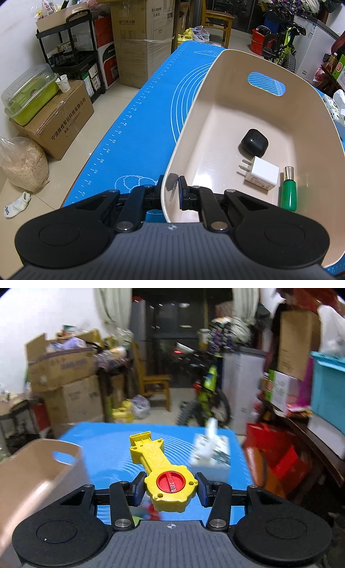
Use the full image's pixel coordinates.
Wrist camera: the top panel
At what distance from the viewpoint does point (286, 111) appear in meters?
0.262

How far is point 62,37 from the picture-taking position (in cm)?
70.8

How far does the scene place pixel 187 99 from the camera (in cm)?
31.7

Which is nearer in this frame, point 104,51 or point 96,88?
point 104,51

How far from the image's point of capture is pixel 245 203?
0.248 feet

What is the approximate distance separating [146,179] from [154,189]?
10.4 cm

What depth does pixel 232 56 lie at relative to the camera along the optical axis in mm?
236

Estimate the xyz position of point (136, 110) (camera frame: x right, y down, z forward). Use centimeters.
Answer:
(-6.9, -5.8, 29.0)

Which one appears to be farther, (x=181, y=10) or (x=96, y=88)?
(x=181, y=10)

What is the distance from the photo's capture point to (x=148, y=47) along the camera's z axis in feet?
2.617

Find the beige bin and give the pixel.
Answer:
(215,71)

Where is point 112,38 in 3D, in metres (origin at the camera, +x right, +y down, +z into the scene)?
(-0.382, -0.648, 0.807)

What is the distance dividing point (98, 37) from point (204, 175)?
0.949m

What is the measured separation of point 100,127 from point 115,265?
0.892 metres

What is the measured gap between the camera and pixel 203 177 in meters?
0.218

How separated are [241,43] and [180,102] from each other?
7.522ft

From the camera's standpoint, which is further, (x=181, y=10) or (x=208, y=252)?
(x=181, y=10)

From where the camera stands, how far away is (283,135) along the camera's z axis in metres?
0.273
